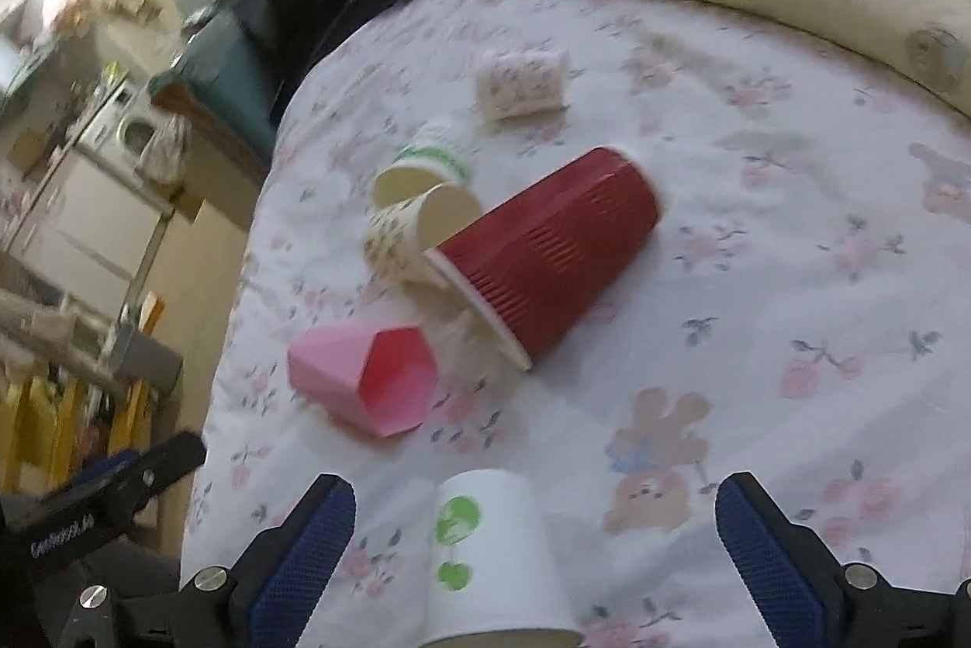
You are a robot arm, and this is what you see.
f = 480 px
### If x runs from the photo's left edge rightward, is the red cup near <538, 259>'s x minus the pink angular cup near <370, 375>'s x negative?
no

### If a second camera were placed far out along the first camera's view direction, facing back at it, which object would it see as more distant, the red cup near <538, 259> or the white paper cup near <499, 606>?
the white paper cup

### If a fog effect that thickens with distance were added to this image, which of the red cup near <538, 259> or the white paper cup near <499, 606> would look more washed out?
the red cup

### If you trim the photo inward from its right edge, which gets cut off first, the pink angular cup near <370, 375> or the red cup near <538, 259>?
the red cup

